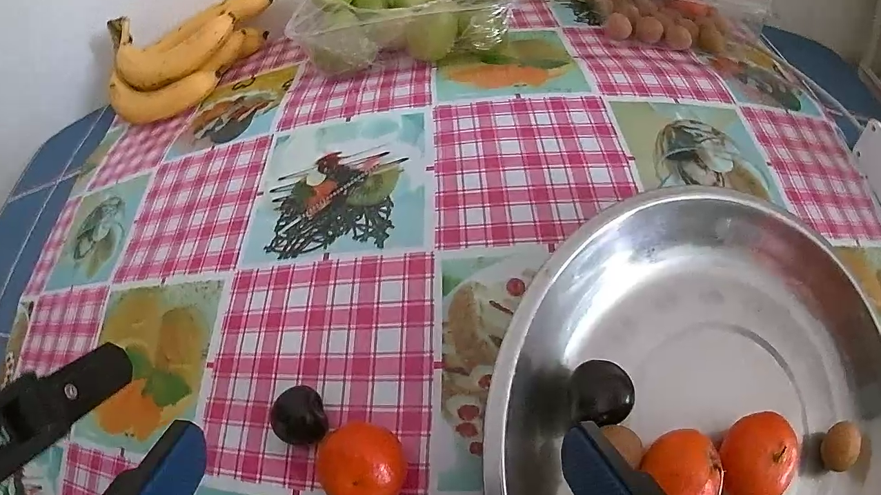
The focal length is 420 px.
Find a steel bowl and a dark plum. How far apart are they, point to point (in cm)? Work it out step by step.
Steel bowl: pixel (728, 244), depth: about 16.3 cm
Dark plum: pixel (299, 414), depth: about 17.7 cm
Gap in the image plane: about 23.0 cm
Depth gap = 17.7 - 16.3 = 1.4 cm
Total distance = sqrt(gap in the image plane^2 + depth gap^2) = sqrt(23.0^2 + 1.4^2) = 23.0 cm
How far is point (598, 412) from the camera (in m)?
0.144
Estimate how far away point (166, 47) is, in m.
0.355
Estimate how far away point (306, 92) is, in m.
0.324
